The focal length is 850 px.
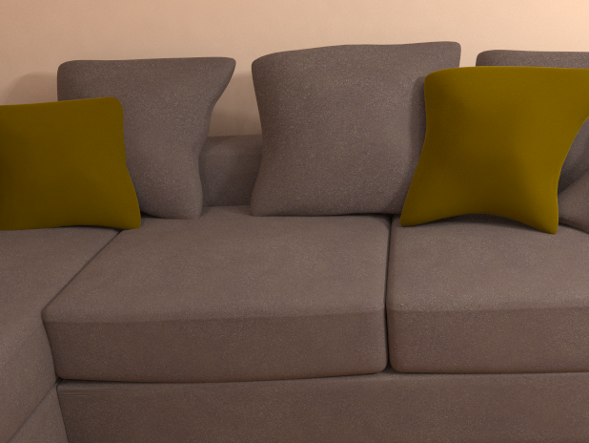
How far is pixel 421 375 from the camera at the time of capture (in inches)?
94.4

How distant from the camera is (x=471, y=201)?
2.73 metres

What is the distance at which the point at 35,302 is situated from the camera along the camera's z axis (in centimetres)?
254

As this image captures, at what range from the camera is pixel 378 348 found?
2.38m

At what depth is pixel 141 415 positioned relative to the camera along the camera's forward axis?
2.55m

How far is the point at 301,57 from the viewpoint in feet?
10.2

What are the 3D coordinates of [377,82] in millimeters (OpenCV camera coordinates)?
(293, -484, 2980)

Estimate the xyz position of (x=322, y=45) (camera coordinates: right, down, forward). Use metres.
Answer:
(0.12, -0.73, 3.57)

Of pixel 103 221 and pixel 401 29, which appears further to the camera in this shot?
pixel 401 29

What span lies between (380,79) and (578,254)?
97 cm

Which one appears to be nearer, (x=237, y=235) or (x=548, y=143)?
(x=548, y=143)

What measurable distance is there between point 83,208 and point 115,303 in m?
0.74

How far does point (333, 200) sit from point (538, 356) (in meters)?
0.98

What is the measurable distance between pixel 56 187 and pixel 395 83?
1.26 m

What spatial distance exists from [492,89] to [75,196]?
4.94 feet

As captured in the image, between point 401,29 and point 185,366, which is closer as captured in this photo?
point 185,366

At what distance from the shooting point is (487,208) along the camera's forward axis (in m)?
2.71

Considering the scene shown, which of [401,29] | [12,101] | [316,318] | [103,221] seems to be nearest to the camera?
[316,318]

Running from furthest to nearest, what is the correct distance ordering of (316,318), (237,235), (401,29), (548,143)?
1. (401,29)
2. (237,235)
3. (548,143)
4. (316,318)

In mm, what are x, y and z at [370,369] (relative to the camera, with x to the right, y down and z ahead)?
(217, 423, 2402)

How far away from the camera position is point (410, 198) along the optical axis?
2861mm

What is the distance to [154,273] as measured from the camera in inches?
103

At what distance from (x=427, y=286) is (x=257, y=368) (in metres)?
0.54
